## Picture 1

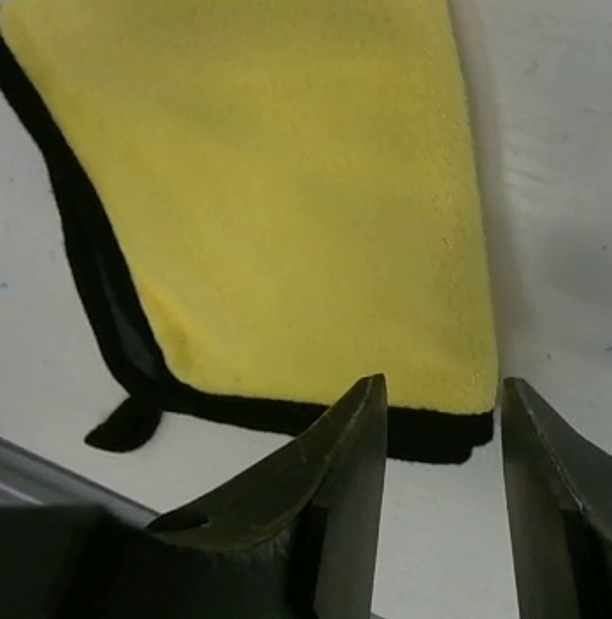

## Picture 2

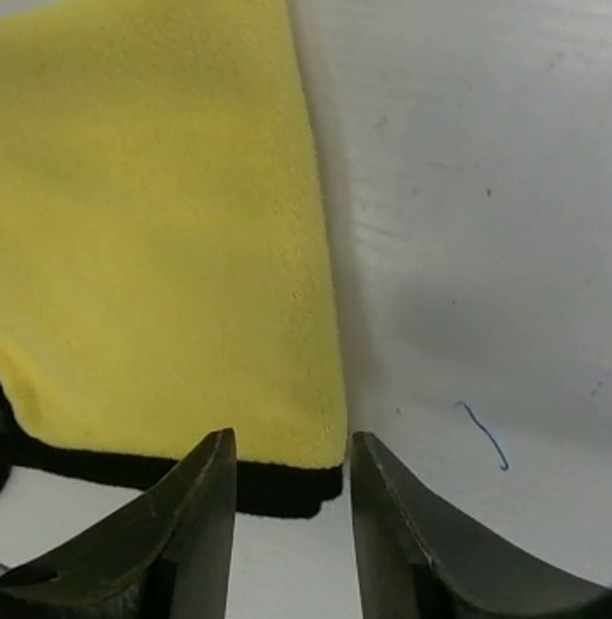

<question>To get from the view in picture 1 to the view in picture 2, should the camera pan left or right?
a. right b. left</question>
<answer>a</answer>
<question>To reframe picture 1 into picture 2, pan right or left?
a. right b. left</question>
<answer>a</answer>
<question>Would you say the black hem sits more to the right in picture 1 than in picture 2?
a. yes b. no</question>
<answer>a</answer>
